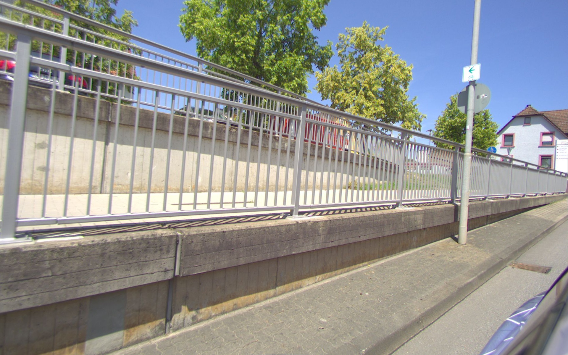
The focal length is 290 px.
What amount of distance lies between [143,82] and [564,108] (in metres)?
53.8

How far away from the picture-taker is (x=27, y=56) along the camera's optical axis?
1.81m

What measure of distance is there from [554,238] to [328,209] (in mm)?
6424

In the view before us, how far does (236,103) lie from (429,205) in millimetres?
4247

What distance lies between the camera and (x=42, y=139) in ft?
15.2

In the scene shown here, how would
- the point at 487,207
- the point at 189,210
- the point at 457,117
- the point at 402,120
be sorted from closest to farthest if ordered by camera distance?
the point at 189,210 < the point at 487,207 < the point at 402,120 < the point at 457,117

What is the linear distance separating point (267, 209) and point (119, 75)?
8.17 feet

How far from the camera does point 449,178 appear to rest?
6.26 meters

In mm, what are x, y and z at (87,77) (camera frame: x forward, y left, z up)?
(2008, 1319, 633)

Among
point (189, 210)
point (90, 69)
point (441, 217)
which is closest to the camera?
point (90, 69)

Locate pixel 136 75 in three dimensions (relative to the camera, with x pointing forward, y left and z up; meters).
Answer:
(2.18, 1.06, 0.70)

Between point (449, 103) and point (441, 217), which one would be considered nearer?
point (441, 217)

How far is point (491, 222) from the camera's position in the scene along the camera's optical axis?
806cm

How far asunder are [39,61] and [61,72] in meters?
0.12

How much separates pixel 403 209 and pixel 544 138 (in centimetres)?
4502

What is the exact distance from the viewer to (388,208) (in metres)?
4.65

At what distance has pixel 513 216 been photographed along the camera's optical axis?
936cm

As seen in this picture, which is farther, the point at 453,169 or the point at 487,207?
the point at 487,207

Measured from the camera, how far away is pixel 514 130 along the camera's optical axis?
3919cm

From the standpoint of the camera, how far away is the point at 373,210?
427 centimetres

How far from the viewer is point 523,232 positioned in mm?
6811

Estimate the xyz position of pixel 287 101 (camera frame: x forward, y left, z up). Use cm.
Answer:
(325, -9, 77)

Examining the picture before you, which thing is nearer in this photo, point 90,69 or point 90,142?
point 90,69
